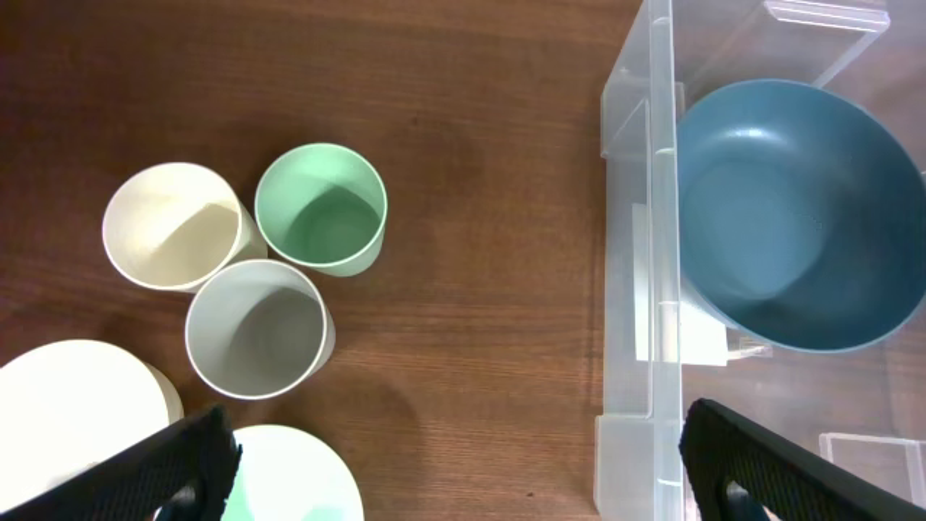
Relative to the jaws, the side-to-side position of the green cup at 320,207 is four inches to the left.
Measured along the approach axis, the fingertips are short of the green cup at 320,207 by ten inches.
